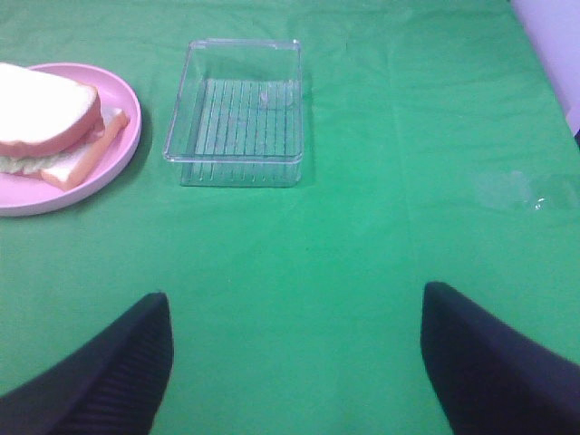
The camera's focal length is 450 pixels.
does the camera sit more than 88 centimetres from the spot at pixel <477, 285> Answer: No
What's nearer the camera in this picture, the spot at pixel <294, 346> or the spot at pixel <118, 46>? Answer: The spot at pixel <294, 346>
What's the length of the vector from the spot at pixel <477, 285> to the spot at pixel <89, 67> in centimetres? Answer: Approx. 46.8 centimetres
Measure how far the spot at pixel <118, 46> and the spot at pixel <294, 346> are from each other. (in centimetres) Answer: Approx. 46.3 centimetres
Who's farther from the camera here, the spot at pixel <451, 408> or the spot at pixel <383, 302>? Answer: The spot at pixel <383, 302>
Who's farther from the camera here, the spot at pixel <89, 67> or the spot at pixel <304, 318>? Answer: The spot at pixel <89, 67>
I want to know how far the spot at pixel <451, 408> is from the spot at pixel <383, 302>. (in centimetres) Answer: Approx. 28.6 centimetres
